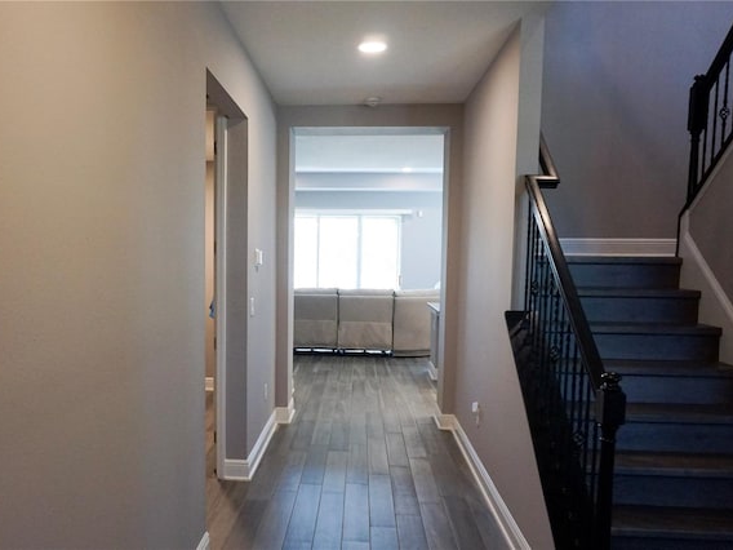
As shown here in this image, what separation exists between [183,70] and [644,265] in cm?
283

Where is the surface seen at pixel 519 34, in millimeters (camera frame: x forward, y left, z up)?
(2117, -804, 1264)

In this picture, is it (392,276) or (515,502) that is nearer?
(515,502)

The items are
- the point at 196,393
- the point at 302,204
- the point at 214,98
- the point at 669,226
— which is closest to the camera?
the point at 196,393

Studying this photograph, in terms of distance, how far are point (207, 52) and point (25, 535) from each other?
185 cm

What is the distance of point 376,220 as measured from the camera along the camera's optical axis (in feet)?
29.1

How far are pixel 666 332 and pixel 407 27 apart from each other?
2.20 meters

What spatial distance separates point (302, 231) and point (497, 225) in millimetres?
6913

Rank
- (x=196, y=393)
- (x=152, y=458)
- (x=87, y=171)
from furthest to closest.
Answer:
(x=196, y=393) > (x=152, y=458) > (x=87, y=171)

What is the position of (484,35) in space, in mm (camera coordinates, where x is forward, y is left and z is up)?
(2257, -661, 1338)

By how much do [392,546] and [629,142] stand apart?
131 inches

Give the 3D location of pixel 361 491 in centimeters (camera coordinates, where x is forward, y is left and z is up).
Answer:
(250, 3, -133)

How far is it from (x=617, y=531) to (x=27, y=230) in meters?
2.18

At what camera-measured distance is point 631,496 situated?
69.3 inches

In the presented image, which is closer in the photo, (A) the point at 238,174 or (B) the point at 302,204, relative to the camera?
(A) the point at 238,174

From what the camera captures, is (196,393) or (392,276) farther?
(392,276)

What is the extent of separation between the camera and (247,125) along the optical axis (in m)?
2.55

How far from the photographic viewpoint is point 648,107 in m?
3.20

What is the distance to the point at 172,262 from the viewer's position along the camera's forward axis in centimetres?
155

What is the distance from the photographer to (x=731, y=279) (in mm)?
2175

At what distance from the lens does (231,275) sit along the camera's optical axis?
2560mm

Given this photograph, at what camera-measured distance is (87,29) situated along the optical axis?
1.05 metres

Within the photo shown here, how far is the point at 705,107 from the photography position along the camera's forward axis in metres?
2.57
